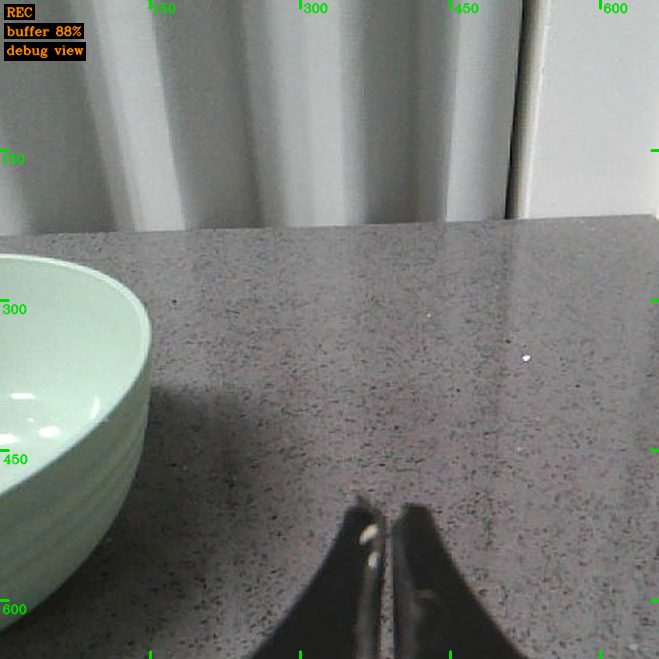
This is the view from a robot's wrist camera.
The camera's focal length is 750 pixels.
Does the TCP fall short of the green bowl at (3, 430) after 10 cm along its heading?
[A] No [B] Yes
B
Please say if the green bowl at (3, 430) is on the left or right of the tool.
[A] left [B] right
A
